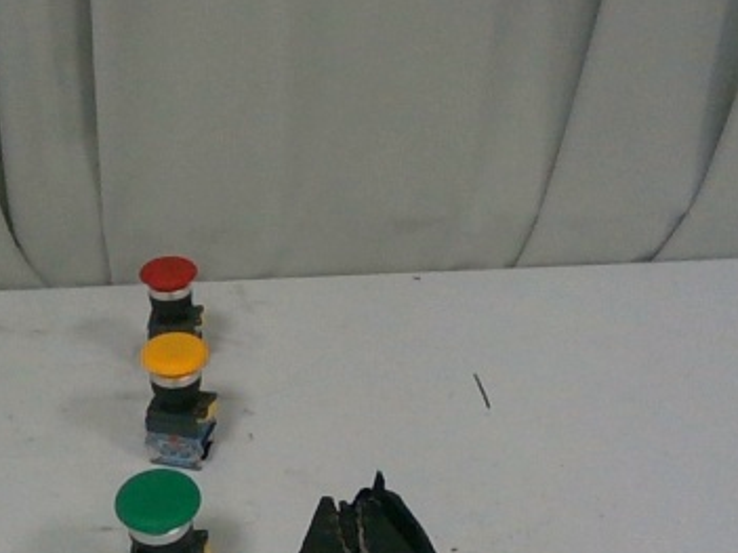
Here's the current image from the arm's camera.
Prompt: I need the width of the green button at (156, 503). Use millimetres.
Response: About 37 millimetres

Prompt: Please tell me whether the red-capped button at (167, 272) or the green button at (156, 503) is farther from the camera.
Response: The red-capped button

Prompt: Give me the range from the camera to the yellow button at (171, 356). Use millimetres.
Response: About 466 millimetres

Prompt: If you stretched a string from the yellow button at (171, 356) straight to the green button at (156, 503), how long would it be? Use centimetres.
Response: About 11.7 centimetres

